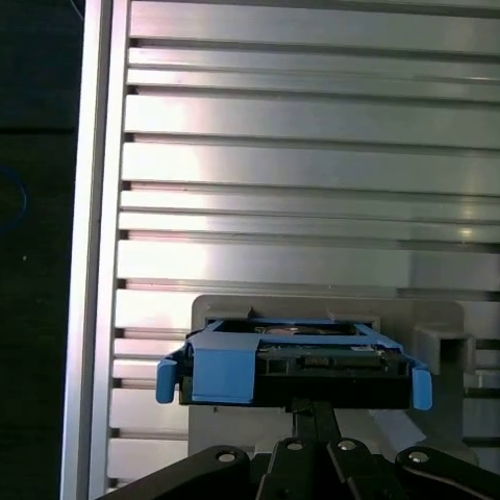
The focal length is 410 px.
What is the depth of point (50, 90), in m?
1.161
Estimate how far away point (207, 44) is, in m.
0.340
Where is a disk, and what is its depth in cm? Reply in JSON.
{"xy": [295, 365], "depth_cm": 17.8}
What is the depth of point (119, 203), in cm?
33.5
